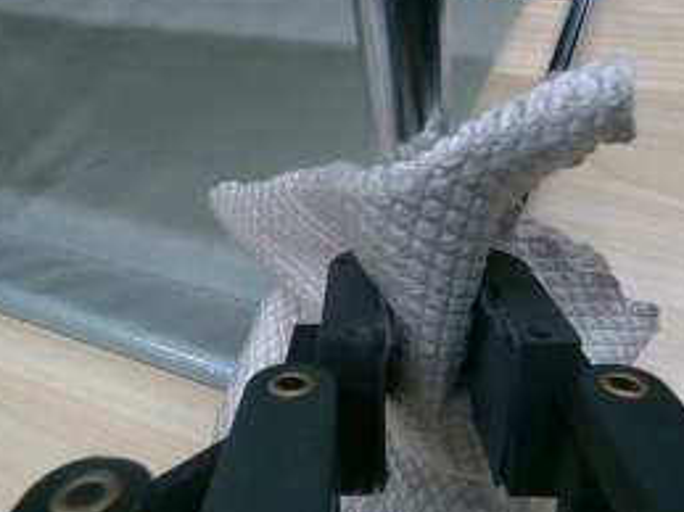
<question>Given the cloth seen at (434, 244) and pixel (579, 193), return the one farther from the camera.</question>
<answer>pixel (579, 193)</answer>
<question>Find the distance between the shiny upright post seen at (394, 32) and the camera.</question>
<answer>3.0 in</answer>
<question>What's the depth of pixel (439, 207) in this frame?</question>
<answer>3.1 in</answer>
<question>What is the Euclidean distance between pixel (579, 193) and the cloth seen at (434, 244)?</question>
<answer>5.4 in</answer>
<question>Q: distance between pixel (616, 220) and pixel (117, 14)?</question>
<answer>12.3 in</answer>
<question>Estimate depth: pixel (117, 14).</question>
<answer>13.9 in</answer>
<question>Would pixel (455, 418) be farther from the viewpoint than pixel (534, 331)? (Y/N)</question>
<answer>Y</answer>
